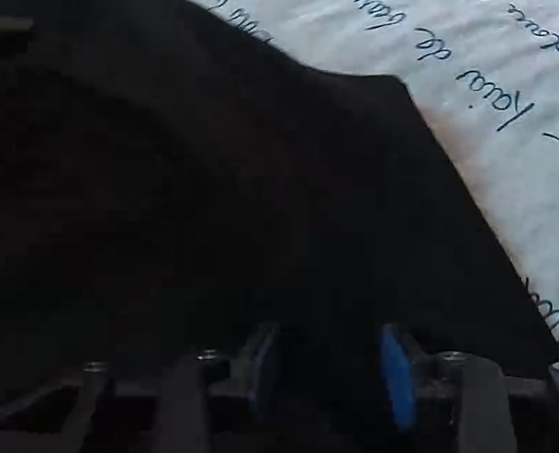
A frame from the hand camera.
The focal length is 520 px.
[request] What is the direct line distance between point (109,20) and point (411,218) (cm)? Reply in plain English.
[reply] The distance of point (109,20) from point (411,218) is about 17.8 cm.
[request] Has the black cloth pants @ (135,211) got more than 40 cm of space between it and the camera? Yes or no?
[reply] no
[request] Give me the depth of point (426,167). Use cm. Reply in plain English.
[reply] Relative to the camera, point (426,167) sits at a depth of 18.5 cm.
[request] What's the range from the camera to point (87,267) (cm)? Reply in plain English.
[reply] Point (87,267) has a depth from the camera of 16.9 cm.
